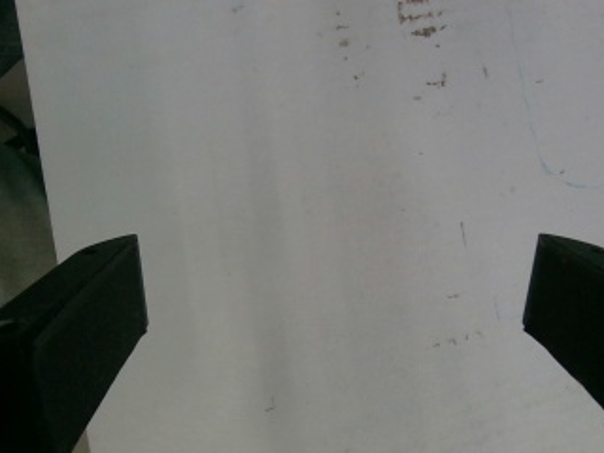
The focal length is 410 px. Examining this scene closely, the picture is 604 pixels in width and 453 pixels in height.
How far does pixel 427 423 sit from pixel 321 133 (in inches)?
7.36

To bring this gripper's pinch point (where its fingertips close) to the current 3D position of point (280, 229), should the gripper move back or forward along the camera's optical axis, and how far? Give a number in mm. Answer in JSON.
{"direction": "forward", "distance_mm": 129}

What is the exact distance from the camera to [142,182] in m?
0.23

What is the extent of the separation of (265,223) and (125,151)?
0.09m

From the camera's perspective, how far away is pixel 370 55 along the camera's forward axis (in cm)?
25.6

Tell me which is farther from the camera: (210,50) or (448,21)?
(448,21)

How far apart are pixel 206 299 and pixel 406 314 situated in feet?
0.39

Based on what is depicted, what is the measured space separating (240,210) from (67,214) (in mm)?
96

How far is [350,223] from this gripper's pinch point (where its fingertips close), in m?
0.14

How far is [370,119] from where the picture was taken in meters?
0.25

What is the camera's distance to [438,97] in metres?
0.26

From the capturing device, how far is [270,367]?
0.776 feet

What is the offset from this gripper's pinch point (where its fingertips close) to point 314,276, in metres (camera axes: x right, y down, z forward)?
(0.000, 0.023, 0.130)

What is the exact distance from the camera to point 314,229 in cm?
24.5

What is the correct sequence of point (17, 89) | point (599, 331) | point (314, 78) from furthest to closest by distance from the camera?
point (17, 89), point (314, 78), point (599, 331)

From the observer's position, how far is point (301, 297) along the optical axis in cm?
24.1

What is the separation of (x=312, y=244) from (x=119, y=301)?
0.17 m

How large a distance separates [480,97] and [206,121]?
0.17 m

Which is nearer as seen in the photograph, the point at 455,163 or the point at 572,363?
the point at 572,363

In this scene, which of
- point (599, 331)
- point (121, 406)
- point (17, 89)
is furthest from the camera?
point (17, 89)

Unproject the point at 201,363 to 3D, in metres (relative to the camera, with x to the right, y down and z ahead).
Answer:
(-0.057, 0.077, 0.231)

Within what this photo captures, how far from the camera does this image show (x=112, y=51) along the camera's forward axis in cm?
23.3

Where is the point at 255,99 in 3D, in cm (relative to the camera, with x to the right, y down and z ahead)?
(-2.8, -7.6, 24.4)

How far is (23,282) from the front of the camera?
0.32 meters

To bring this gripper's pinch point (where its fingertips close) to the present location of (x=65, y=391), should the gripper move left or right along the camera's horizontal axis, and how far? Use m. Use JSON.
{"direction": "left", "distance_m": 0.045}

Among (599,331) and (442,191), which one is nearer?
(599,331)

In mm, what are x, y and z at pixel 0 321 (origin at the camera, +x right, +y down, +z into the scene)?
(-45, 14, 60)
